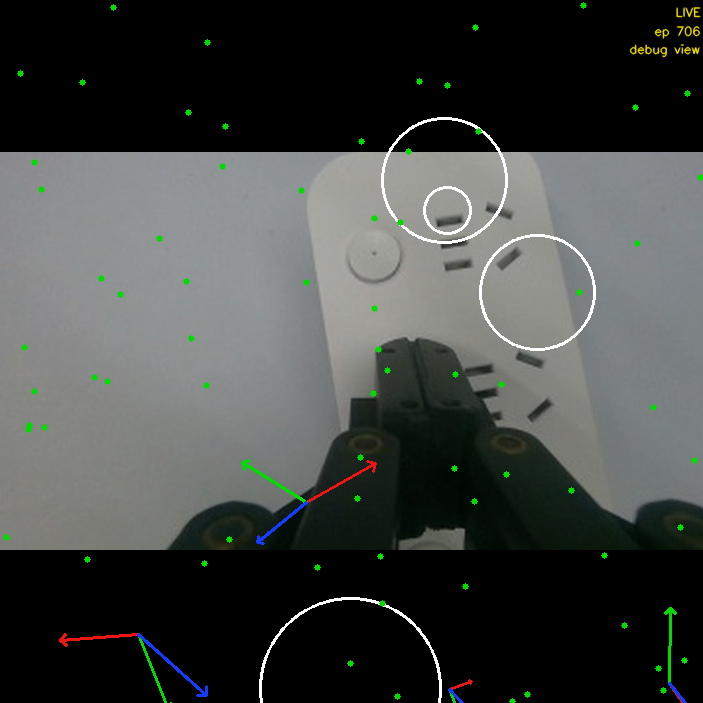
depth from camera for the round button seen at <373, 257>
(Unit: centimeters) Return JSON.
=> {"value_cm": 11.5}
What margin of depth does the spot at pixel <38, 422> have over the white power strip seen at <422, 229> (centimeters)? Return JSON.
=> {"value_cm": 3.3}
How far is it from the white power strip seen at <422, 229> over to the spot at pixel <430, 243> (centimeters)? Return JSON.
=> {"value_cm": 0.4}
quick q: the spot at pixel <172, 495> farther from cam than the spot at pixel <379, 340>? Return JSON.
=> {"value": true}
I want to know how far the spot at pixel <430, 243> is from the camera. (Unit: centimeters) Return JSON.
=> {"value_cm": 11.5}
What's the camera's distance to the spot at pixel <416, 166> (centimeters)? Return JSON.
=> {"value_cm": 11.7}
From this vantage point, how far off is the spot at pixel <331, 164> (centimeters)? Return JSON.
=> {"value_cm": 11.8}
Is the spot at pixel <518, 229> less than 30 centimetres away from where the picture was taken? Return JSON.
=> {"value": true}
